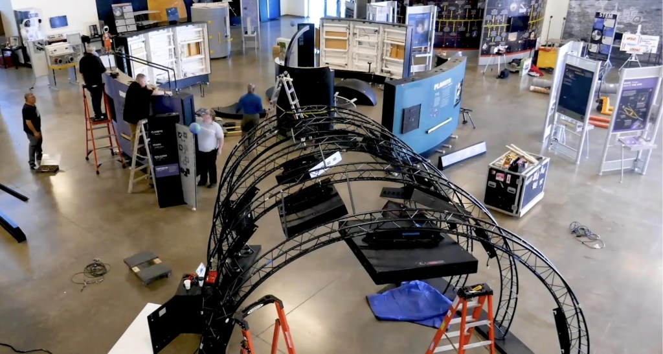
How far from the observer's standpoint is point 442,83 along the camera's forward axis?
37.7 feet

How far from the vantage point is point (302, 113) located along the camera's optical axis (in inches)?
319

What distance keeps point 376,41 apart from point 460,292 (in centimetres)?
1217

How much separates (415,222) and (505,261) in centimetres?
268

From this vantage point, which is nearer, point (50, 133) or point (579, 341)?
point (579, 341)

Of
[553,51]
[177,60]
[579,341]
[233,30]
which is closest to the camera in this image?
[579,341]

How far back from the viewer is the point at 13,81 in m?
16.2

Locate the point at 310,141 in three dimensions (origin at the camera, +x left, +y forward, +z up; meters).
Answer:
(0.28, 7.08, 0.47)

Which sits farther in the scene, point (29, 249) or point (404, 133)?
point (404, 133)

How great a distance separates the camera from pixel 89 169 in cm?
1084

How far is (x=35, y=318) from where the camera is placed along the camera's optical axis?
6.89 metres

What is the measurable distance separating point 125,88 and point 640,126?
10.7 metres

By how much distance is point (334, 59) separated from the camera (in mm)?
17641

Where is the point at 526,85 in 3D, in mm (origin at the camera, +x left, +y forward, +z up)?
(-6423, 17312, 2993)

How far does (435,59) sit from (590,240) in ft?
40.7

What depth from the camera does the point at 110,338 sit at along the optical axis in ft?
21.7

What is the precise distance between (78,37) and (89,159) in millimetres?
7314

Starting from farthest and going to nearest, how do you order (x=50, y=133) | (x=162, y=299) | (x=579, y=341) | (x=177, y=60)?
(x=177, y=60)
(x=50, y=133)
(x=162, y=299)
(x=579, y=341)

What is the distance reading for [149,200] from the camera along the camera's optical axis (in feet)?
32.1

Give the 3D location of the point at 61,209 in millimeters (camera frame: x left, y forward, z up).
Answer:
(4808, 9359, -582)

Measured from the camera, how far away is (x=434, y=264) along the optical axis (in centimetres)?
564

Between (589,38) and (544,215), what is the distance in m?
13.0

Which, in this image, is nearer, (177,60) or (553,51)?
(177,60)
